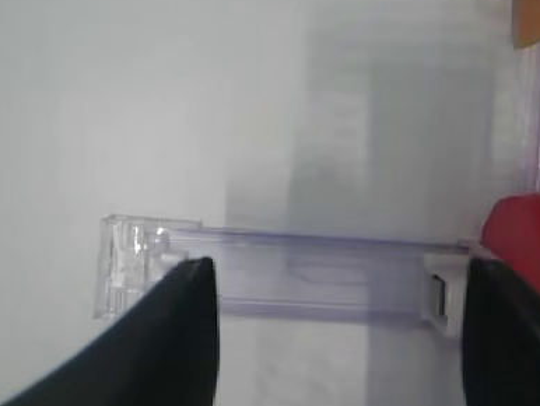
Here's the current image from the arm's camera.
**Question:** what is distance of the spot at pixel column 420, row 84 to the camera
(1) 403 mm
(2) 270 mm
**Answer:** (2) 270 mm

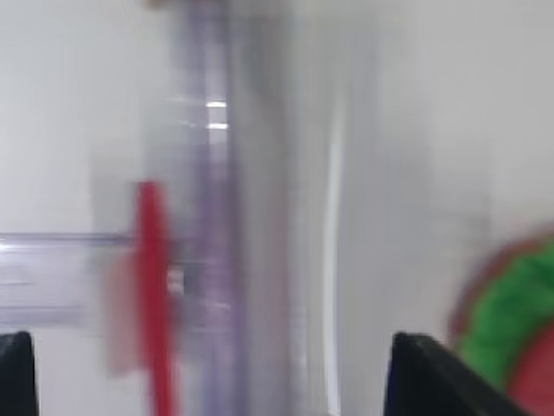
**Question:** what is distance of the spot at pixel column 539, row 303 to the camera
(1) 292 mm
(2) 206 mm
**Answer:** (1) 292 mm

